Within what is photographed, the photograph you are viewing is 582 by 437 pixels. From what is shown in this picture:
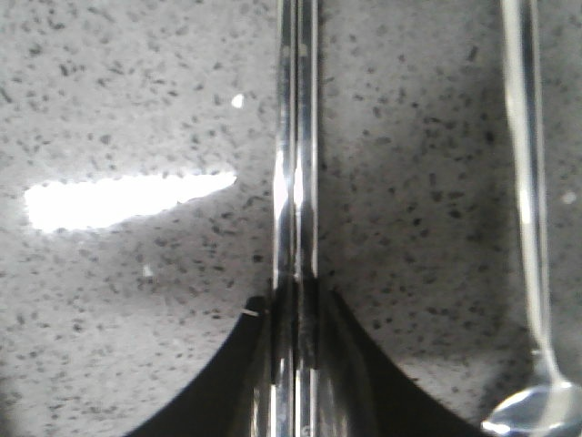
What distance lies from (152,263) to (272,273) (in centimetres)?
3.2

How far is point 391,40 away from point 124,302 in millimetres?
97

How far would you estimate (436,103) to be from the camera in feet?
0.357

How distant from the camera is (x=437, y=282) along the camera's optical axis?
0.122 metres

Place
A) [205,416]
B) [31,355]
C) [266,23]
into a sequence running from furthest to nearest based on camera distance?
[31,355] > [266,23] > [205,416]

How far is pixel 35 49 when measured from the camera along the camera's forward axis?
0.106 meters

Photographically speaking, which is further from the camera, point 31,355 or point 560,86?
point 31,355

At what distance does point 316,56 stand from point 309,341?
7.5cm

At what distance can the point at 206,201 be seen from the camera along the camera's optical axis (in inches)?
4.57

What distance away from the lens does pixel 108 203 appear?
11.6cm

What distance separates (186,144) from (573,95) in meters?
0.094

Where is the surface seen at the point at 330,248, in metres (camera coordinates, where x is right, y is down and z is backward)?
(0.011, 0.011, -0.119)

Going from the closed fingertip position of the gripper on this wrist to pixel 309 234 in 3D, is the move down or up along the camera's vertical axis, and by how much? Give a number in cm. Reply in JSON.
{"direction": "up", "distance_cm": 2.5}

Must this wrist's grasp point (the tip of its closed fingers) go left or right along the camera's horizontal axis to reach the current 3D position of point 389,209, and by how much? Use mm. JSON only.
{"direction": "right", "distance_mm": 23}

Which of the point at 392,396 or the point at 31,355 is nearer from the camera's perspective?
the point at 392,396

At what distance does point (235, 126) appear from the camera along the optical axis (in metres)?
0.111

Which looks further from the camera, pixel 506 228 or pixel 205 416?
pixel 506 228

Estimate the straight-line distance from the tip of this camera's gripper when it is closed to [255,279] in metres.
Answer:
0.018

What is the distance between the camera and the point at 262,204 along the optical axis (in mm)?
116

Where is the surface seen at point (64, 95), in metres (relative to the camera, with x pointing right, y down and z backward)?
(-0.054, -0.027, -0.109)

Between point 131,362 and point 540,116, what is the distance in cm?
12.7

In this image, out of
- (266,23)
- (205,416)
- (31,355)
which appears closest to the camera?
(205,416)

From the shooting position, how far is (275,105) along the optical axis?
109mm

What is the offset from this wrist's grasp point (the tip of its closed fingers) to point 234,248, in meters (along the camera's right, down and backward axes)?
(-0.017, -0.021, -0.003)

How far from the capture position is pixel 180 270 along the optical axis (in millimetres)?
122

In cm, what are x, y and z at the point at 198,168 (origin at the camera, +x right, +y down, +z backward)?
(-2.3, -1.0, -11.4)

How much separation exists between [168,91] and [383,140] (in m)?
0.054
